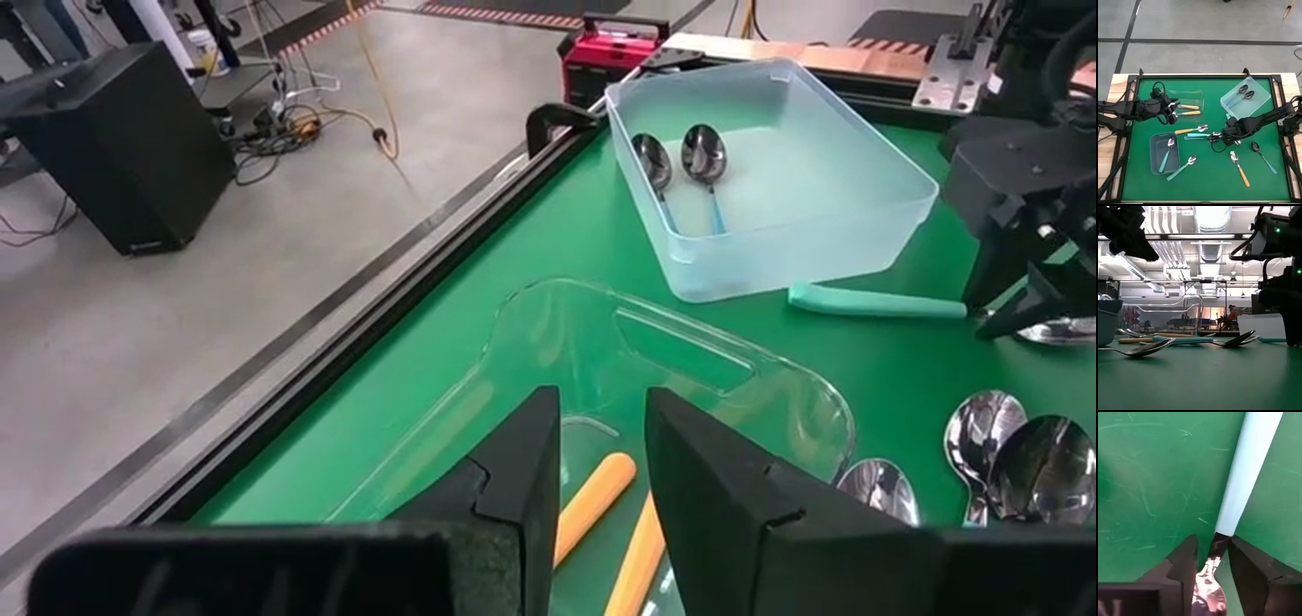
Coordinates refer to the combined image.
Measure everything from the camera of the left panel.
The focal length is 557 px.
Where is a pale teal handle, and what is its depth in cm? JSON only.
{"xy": [873, 307], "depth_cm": 37.5}
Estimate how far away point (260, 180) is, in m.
2.427
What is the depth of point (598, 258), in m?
0.460
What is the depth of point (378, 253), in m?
1.942
